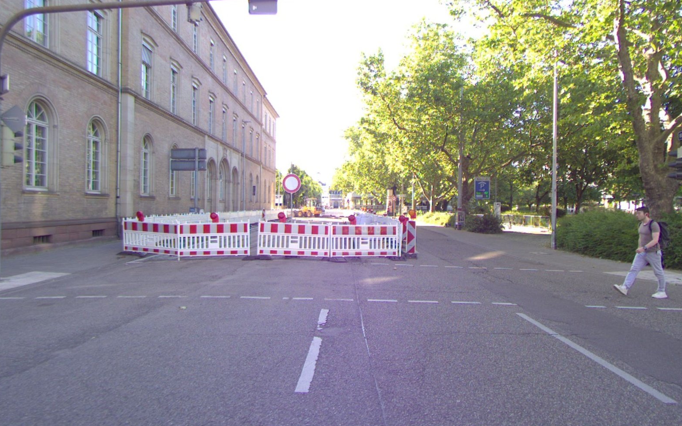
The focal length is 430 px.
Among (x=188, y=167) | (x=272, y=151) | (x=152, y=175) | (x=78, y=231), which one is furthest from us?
(x=272, y=151)

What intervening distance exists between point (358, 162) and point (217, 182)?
109 feet

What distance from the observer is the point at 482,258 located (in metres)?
13.3

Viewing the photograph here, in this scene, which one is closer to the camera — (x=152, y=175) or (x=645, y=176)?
(x=645, y=176)

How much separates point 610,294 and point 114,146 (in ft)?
56.6

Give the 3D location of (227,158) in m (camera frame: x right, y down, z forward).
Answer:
(-9.00, -4.16, 33.35)

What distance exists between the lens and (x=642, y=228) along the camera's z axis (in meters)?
8.37

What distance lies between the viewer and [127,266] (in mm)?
10297

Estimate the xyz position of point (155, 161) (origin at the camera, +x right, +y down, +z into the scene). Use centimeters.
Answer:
(-900, -240, 2039)

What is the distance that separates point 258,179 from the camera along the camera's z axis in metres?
46.8

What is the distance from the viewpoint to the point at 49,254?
1171 cm

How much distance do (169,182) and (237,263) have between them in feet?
47.8

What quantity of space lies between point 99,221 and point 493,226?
23.1m

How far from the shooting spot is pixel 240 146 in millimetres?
39146

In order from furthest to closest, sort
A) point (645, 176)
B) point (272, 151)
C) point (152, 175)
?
1. point (272, 151)
2. point (152, 175)
3. point (645, 176)

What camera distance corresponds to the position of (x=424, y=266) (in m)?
11.1

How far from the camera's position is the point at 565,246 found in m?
16.8

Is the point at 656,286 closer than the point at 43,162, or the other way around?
the point at 656,286

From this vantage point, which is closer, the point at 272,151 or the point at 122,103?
the point at 122,103

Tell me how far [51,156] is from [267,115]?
42.2 meters

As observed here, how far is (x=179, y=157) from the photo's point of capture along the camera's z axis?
21214mm

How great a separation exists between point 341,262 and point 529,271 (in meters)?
4.78

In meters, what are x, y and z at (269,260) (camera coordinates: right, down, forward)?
(-1.89, 1.22, 11.29)
